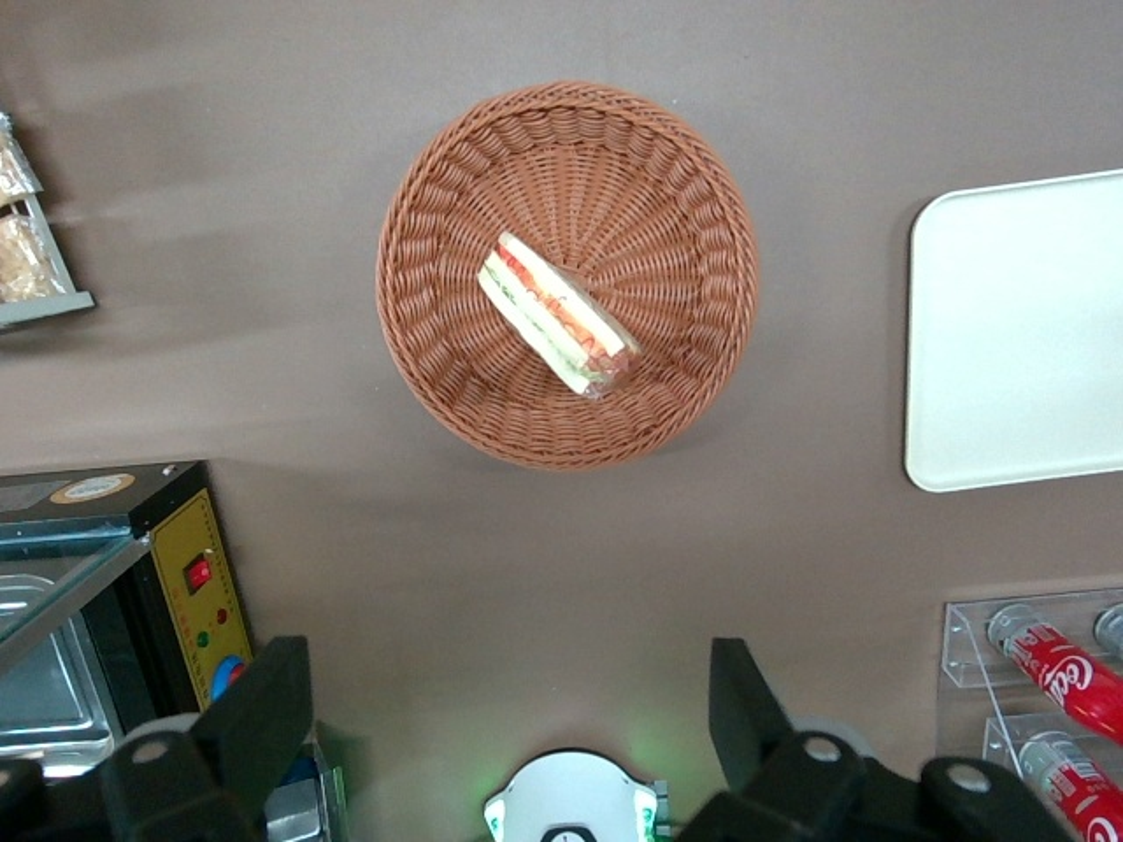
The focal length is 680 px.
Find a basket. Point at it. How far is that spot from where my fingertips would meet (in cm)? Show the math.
Where the fingertips would meet: pixel (515, 648), depth ≈ 16.3 cm
Basket: pixel (676, 174), depth ≈ 51.6 cm
Forward = object depth - fingertip depth = 51.6 - 16.3 = 35.3 cm
Right of the fingertips ≈ 9.6 cm
Down from the fingertips ≈ -24.7 cm
Total distance = √(forward² + right² + down²) = √(35.3² + 9.6² + (-24.7)²) = 44.1 cm
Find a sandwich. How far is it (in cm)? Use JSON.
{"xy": [557, 314], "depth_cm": 48.5}
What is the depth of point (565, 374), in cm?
47.2
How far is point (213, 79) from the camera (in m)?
0.528
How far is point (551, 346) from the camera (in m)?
0.484
